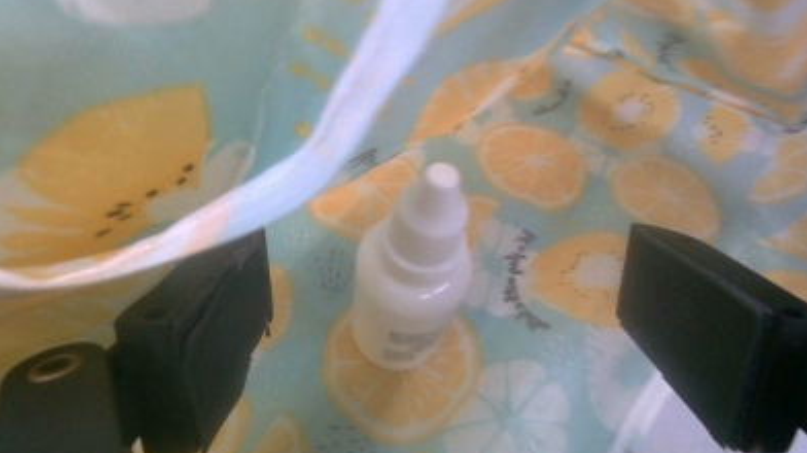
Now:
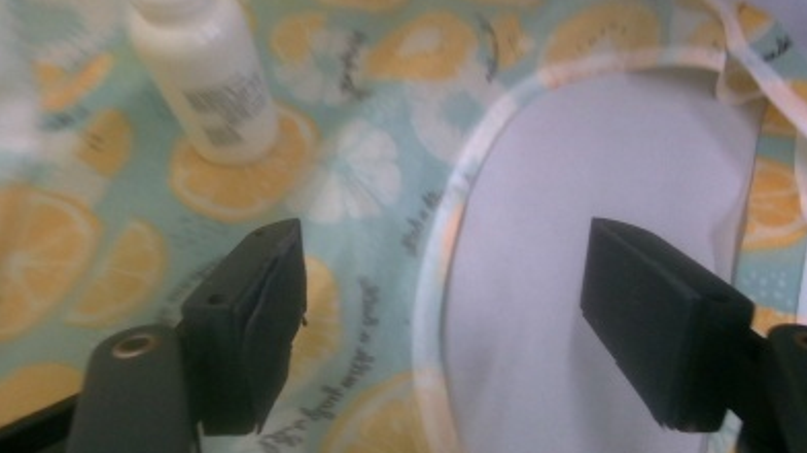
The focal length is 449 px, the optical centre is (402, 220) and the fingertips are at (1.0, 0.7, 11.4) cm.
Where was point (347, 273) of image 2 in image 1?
out of view
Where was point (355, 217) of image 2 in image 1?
out of view
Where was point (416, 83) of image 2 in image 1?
[596, 330]
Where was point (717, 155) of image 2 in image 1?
out of view
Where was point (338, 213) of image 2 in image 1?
out of view
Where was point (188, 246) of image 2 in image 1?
out of view
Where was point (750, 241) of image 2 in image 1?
out of view
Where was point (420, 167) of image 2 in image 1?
[588, 434]
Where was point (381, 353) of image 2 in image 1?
out of view
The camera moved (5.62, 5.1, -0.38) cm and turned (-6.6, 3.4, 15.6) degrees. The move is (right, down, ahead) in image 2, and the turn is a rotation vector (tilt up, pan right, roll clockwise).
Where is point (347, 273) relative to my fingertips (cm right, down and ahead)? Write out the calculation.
Same point in image 1: out of view, so can't triangulate
Depth ≈ 12.8 cm
Right of the camera = (x - centre x) × depth / focal length = (347 - 402) × 12.8 / 449 = -1.6 cm
Down from the camera = (y - centre y) × depth / focal length = (273 - 220) × 12.8 / 449 = 1.5 cm
Offset = (right, down, depth) - fingertips = (-1.6, 1.5, 12.8) - (1.0, 0.7, 11.4) = (-2.6, 0.8, 1.4) cm
If I closed now, would that point be between the fingertips? maybe
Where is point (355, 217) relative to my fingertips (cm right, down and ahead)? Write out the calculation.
Same point in image 1: out of view, so can't triangulate
Depth ≈ 13.7 cm
Right of the camera = (x - centre x) × depth / focal length = (355 - 402) × 13.7 / 449 = -1.4 cm
Down from the camera = (y - centre y) × depth / focal length = (217 - 220) × 13.7 / 449 = -0.1 cm
Offset = (right, down, depth) - fingertips = (-1.4, -0.1, 13.7) - (1.0, 0.7, 11.4) = (-2.4, -0.8, 2.3) cm
If I closed now, would that point be between the fingertips? no
